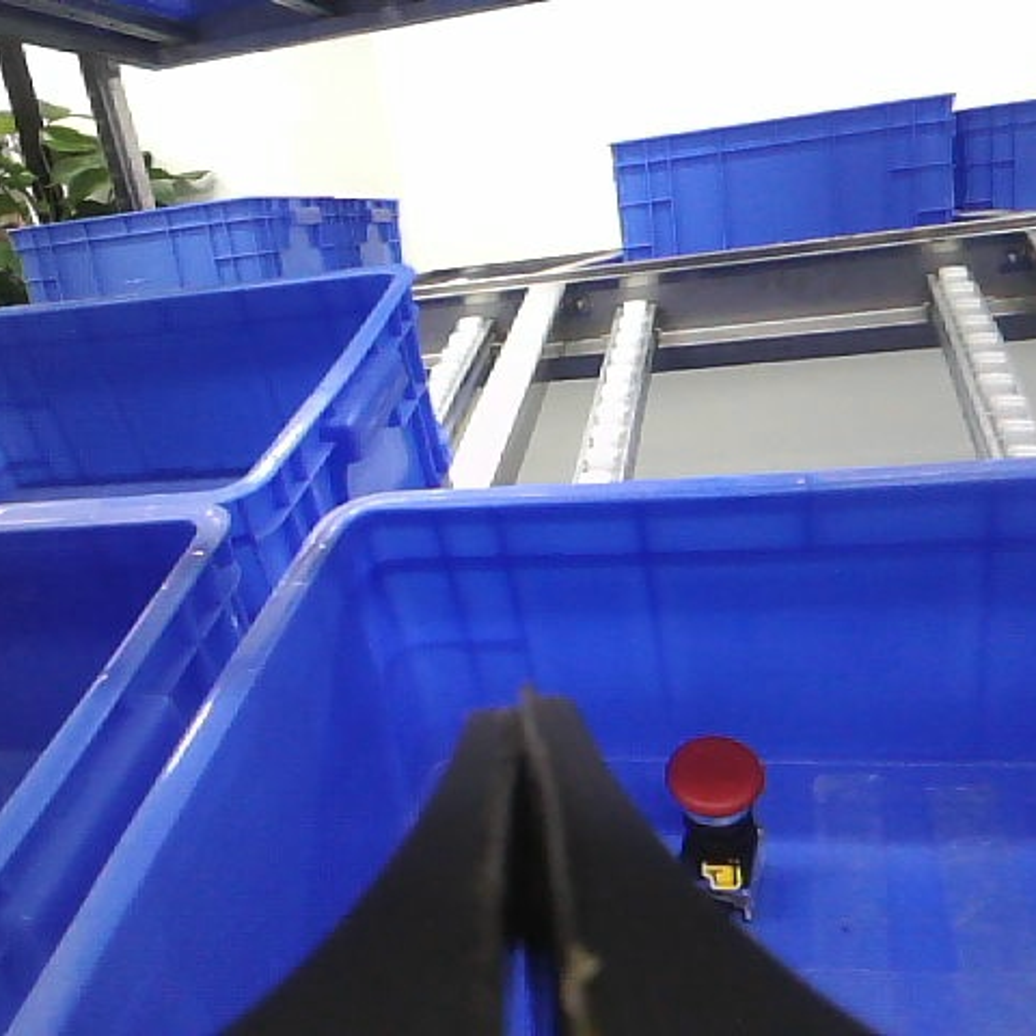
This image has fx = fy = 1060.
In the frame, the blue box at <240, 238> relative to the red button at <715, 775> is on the left.
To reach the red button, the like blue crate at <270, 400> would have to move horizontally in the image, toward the right.
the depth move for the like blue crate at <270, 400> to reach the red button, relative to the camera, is closer
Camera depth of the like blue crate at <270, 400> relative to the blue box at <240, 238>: closer.
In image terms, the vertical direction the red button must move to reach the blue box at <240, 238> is up.
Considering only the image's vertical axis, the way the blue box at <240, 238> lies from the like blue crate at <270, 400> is up.
